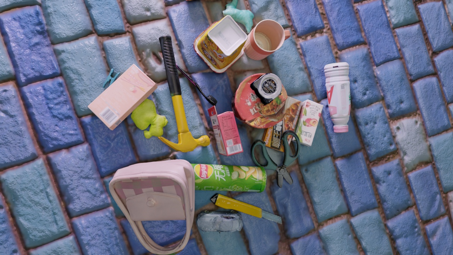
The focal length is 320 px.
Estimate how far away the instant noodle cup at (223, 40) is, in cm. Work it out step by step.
Edges: (203, 60), (240, 27)
True span ~ 12.7 cm
Span in pixels = sqrt((240 - 203)**2 + (60 - 27)**2) = 50 px
Depth = focal length * true span / span in pixels = 320 * 12.7 / 50 = 81.3 cm
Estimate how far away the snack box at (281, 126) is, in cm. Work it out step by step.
Edges: (296, 99), (270, 148)
True span ~ 15.5 cm
Span in pixels = sqrt((296 - 270)**2 + (148 - 99)**2) = 55 px
Depth = focal length * true span / span in pixels = 320 * 15.5 / 55 = 90.2 cm
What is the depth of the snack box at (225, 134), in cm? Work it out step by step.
Edges: (215, 105), (228, 156)
True span ~ 13.3 cm
Span in pixels = sqrt((228 - 215)**2 + (156 - 105)**2) = 53 px
Depth = focal length * true span / span in pixels = 320 * 13.3 / 53 = 80.3 cm
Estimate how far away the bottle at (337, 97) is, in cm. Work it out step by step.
Edges: (335, 62), (340, 132)
True span ~ 20.1 cm
Span in pixels = sqrt((340 - 335)**2 + (132 - 62)**2) = 70 px
Depth = focal length * true span / span in pixels = 320 * 20.1 / 70 = 91.9 cm
